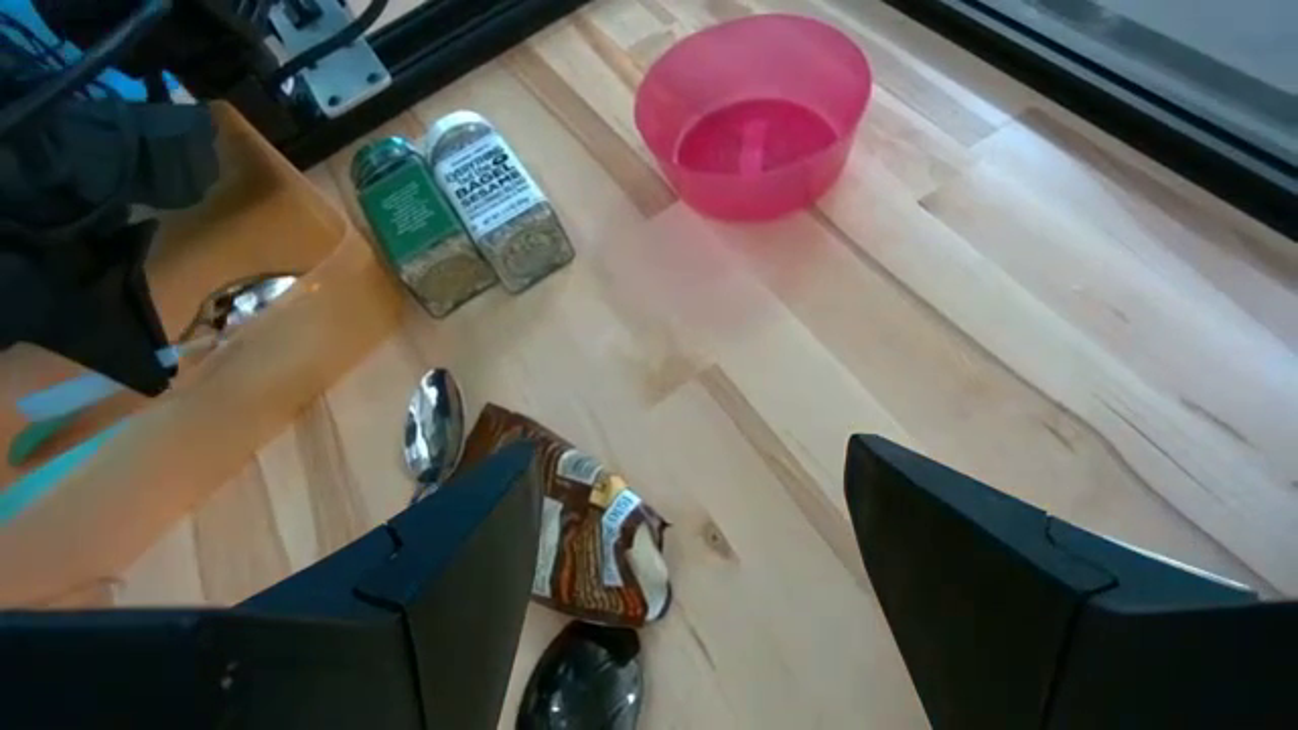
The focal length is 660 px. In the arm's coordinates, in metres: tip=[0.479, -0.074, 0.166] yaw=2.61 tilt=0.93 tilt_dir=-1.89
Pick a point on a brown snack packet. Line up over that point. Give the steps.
Brown snack packet: at (579, 538)
Spot straight below the gripper: (794, 634)
Offset right in the image ≈ -0.077 m
Offset up in the image ≈ 0.034 m
Image right, in the arm's axes = (cos(yaw), sin(yaw)) = (cos(2.61), sin(2.61)) = (-0.862, 0.507)
Image up, in the arm's axes = (-sin(yaw), cos(yaw)) = (-0.507, -0.862)
Move = offset right × image right + offset up × image up = -0.077 × (-0.862, 0.507) + 0.034 × (-0.507, -0.862) = (0.049, -0.068) m
Goal = tip + move = (0.479, -0.074) + (0.049, -0.068) = (0.528, -0.142) m
Distance to move = √(0.049² + (-0.068)²) = 0.084 m
Lined up before the move (within 0.02 m)? 0.084 ≥ 0.02, so no
